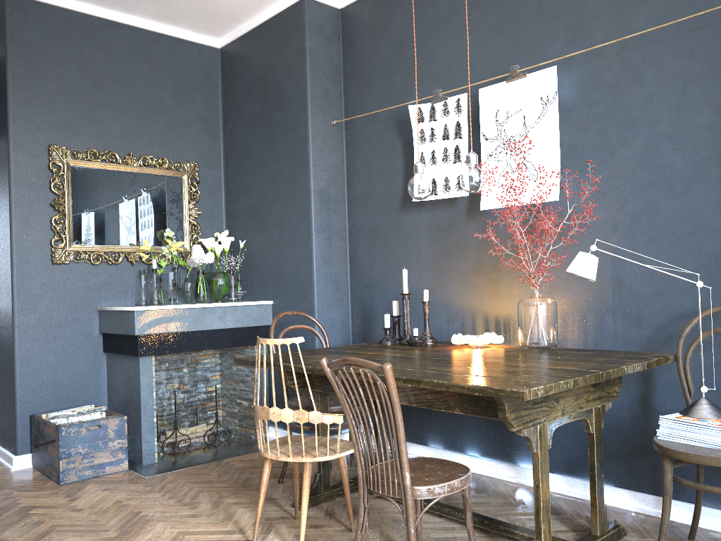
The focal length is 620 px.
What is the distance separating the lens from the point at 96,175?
419 centimetres

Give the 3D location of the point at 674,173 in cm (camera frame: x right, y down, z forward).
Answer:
(134, -46, 267)

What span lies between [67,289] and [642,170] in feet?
11.3

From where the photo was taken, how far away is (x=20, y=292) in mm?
3878

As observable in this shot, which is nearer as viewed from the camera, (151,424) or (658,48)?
(658,48)

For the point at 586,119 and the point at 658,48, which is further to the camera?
the point at 586,119

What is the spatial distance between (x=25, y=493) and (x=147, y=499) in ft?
2.38

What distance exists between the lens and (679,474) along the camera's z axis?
268 centimetres

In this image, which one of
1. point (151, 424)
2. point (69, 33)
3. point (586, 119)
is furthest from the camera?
point (69, 33)

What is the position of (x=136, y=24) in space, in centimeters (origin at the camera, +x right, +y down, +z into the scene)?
(-159, -181, 442)

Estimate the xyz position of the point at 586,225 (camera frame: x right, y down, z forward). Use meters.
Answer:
(1.07, -0.26, 2.97)

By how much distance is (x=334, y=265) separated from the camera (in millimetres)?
4163

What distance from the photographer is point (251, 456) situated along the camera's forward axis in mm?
3946

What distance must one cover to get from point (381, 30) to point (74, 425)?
300cm

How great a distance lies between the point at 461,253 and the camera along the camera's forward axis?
11.6 feet

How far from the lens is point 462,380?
202cm

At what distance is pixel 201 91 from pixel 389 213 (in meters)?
1.91

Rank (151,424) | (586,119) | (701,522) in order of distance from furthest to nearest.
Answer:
(151,424)
(586,119)
(701,522)

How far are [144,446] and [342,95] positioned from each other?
2606 mm

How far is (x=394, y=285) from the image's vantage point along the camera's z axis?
155 inches

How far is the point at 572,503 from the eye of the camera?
2.91 meters

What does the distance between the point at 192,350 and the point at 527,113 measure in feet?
8.10

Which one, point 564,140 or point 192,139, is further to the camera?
point 192,139
